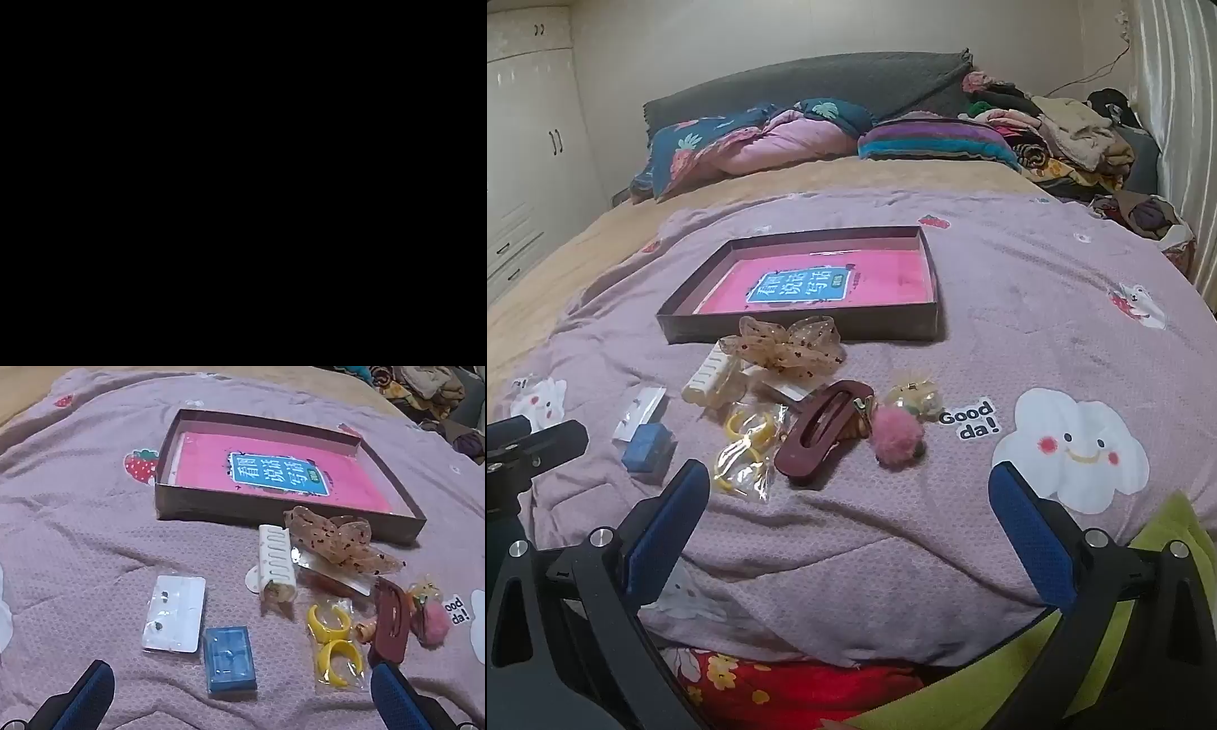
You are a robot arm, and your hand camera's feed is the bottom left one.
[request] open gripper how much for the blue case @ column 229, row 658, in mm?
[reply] 30 millimeters wide.
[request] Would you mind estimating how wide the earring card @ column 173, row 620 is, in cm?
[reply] About 4.1 centimeters, judging by the image.
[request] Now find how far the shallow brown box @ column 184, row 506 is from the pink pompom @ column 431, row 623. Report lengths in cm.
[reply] Approximately 25.3 centimeters.
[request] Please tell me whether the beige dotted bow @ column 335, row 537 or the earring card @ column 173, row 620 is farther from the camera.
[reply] My answer is the beige dotted bow.
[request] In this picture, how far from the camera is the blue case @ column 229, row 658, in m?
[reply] It's about 0.196 meters away.
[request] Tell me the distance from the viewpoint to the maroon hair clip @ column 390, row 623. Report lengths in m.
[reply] I'd say 0.243 meters.
